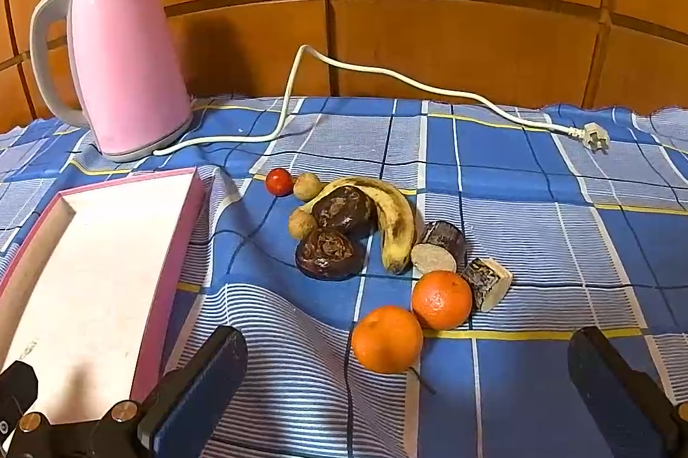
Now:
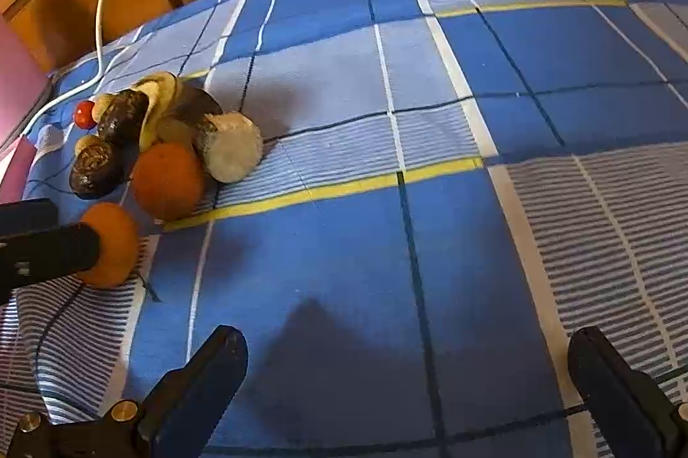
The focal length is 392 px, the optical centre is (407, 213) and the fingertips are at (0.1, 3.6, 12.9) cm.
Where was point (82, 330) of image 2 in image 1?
[370, 407]
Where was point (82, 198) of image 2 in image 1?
[308, 275]
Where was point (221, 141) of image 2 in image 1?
[497, 285]
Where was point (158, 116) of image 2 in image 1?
[410, 235]
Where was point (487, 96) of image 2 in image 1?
[638, 286]
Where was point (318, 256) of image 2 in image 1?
[561, 377]
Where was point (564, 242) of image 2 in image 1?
[682, 382]
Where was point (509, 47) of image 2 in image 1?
[644, 248]
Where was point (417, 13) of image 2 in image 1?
[582, 200]
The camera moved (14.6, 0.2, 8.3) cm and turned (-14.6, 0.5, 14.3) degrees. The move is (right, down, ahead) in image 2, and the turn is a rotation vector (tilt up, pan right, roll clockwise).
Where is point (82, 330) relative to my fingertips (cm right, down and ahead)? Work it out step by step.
In image 1: (370, 407)
Lens distortion: too large to triangulate
Depth ≈ 12.9 cm
Right of the camera ≈ -15.1 cm
Down from the camera ≈ 5.5 cm
Offset = (right, down, depth) - fingertips = (-15.1, 5.5, 12.9) - (0.1, 3.6, 12.9) = (-15.2, 1.9, 0.0) cm
Between the fingers? no
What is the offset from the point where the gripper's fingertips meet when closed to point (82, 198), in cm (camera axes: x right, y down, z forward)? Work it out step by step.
In image 1: (308, 275)
Lens distortion: too large to triangulate
Depth ≈ 19.0 cm
Right of the camera ≈ -21.2 cm
Down from the camera ≈ -1.0 cm
Offset = (right, down, depth) - fingertips = (-21.2, -1.0, 19.0) - (0.1, 3.6, 12.9) = (-21.3, -4.6, 6.1) cm
Between the fingers? no
